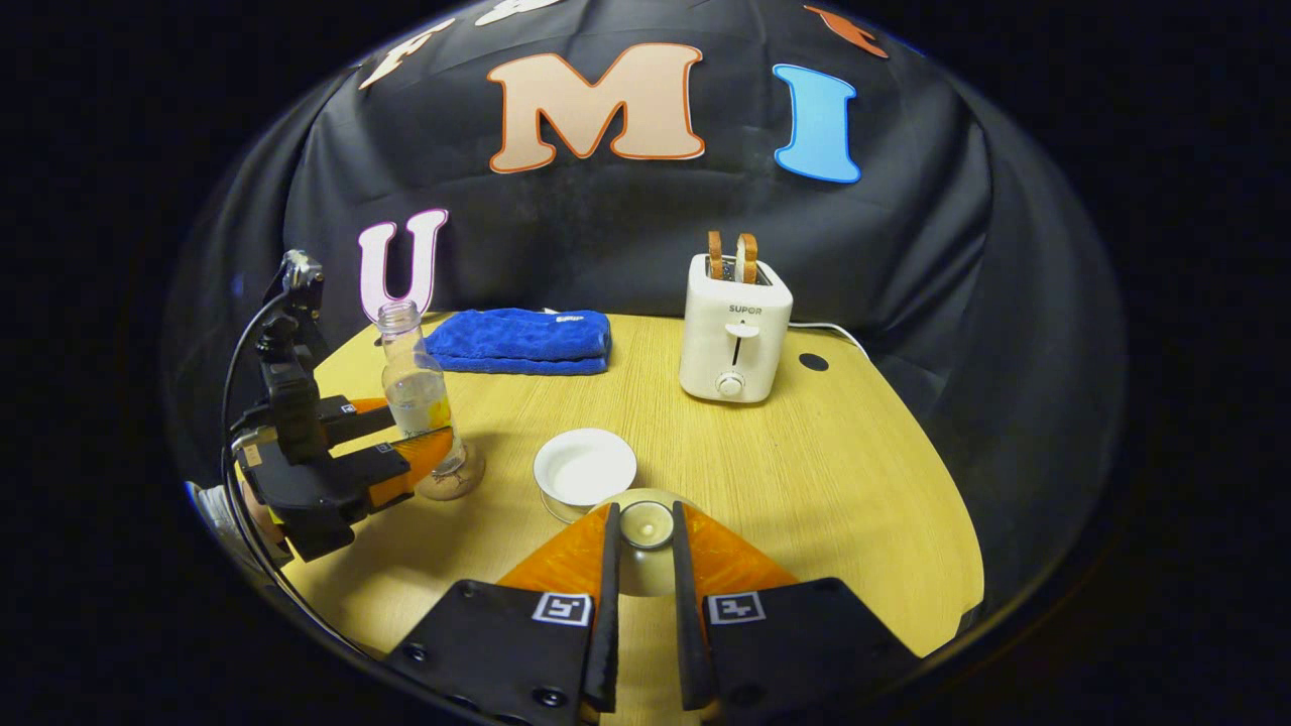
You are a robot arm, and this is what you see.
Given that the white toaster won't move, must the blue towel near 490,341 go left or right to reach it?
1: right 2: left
1
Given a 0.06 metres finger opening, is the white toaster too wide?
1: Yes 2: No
1
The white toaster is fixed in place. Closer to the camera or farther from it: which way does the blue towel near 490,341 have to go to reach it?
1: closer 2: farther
1
